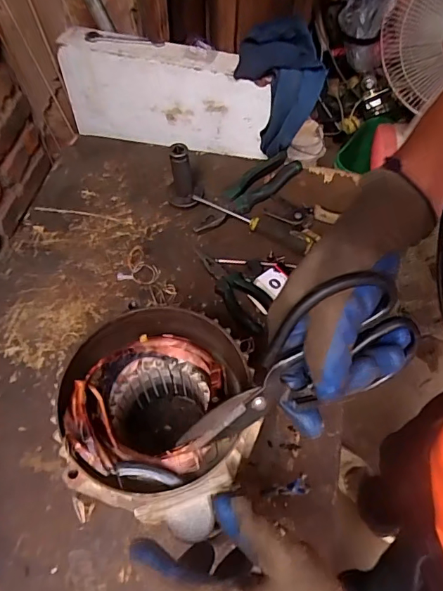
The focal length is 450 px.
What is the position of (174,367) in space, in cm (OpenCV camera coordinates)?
(-4.3, 6.8, 41.9)

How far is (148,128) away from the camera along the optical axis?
2.501 feet

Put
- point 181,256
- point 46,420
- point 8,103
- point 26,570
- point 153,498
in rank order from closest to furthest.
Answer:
1. point 153,498
2. point 26,570
3. point 46,420
4. point 181,256
5. point 8,103

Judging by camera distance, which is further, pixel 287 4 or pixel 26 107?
pixel 287 4

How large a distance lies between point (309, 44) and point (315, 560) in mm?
617

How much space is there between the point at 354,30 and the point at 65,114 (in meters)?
1.414

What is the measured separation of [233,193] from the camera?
65.1cm

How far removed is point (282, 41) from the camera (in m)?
0.617

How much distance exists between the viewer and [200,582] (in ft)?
0.863

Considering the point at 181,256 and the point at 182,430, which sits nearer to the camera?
the point at 182,430

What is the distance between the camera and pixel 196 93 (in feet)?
2.239

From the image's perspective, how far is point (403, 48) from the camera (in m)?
0.970

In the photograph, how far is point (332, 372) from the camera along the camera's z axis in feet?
0.888

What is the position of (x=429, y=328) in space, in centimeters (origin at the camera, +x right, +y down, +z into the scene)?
(68.7, 10.9, 144.9)

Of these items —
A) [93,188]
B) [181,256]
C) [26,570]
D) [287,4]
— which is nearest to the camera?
[26,570]

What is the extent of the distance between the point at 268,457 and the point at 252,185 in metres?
0.384

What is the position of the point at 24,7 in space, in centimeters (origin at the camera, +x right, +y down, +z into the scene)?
(-34.0, -49.7, 78.2)

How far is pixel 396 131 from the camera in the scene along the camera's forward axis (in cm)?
130.8

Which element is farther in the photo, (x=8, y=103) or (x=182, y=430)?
(x=8, y=103)

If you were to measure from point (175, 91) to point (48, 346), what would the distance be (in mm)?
424

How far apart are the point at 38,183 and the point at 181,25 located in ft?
1.513

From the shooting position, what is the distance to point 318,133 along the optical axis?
1.270 m

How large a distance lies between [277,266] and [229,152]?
10.43 inches
